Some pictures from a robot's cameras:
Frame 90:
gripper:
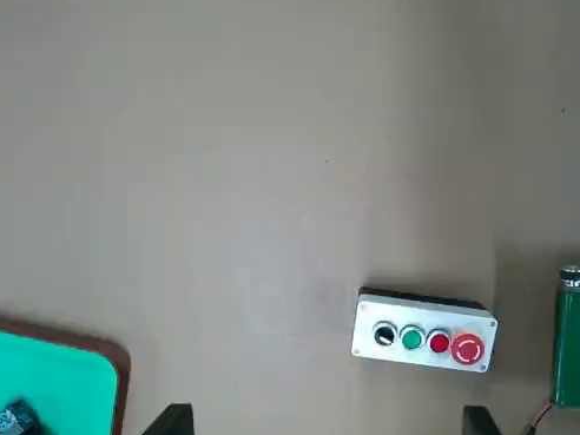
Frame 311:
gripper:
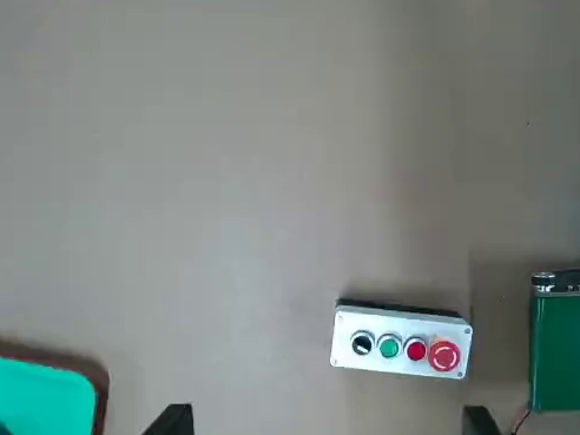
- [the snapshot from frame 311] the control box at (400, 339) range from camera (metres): 0.559
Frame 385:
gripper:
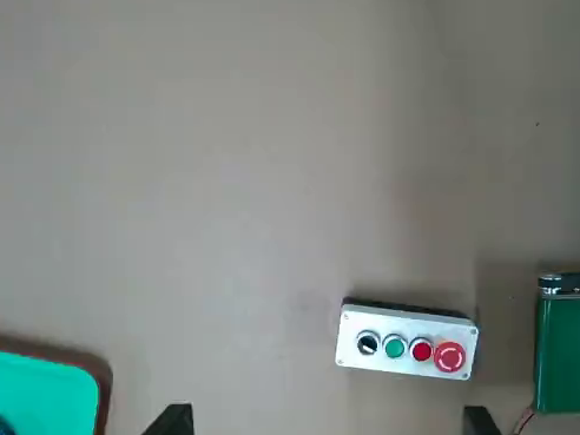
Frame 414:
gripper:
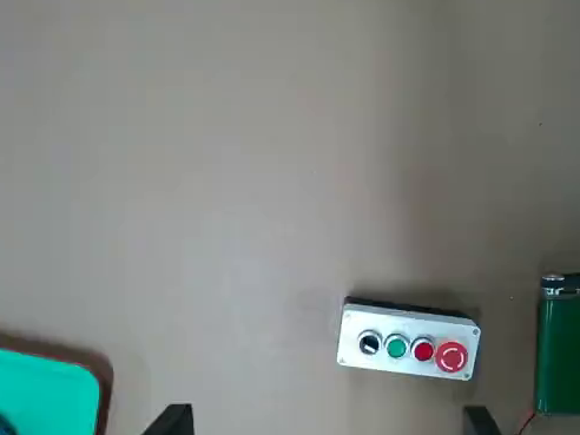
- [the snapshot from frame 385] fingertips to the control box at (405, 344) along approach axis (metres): 0.391
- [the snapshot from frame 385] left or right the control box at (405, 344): right
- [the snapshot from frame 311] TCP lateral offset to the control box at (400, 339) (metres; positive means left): -0.057
